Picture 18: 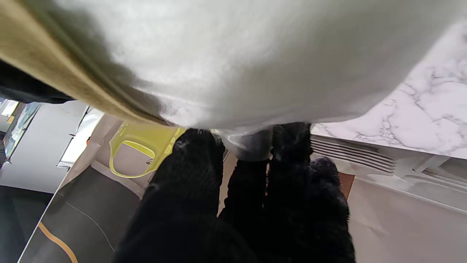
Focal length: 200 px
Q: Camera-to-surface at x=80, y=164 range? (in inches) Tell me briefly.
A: 34.6 in or so.
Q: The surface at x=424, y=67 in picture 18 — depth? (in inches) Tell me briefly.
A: Maybe 7.0 in.
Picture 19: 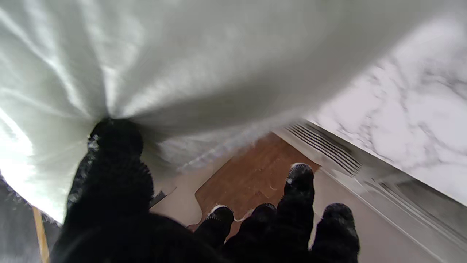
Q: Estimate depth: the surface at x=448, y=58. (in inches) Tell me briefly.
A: The camera is 6.6 in from the surface at x=448, y=58.
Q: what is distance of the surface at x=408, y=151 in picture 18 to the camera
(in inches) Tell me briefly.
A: Maybe 14.2 in.
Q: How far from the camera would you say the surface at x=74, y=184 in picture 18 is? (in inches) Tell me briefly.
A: 33.7 in, roughly.
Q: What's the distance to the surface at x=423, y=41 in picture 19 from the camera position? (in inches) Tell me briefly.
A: It's 6.8 in away.
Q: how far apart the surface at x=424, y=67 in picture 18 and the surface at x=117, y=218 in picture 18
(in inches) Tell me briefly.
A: Close to 33.0 in.
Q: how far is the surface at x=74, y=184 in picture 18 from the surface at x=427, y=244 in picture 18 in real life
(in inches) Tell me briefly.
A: Just about 44.3 in.
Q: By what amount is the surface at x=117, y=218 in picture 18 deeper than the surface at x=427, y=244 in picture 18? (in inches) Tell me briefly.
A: Roughly 15.1 in farther from the camera.
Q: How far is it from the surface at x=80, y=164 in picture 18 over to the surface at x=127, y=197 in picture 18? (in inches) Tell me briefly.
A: roughly 13.7 in
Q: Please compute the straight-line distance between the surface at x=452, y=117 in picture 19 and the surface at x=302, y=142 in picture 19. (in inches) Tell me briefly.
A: Approximately 10.1 in.
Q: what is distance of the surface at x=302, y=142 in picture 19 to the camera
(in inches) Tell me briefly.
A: I'd estimate 17.7 in.
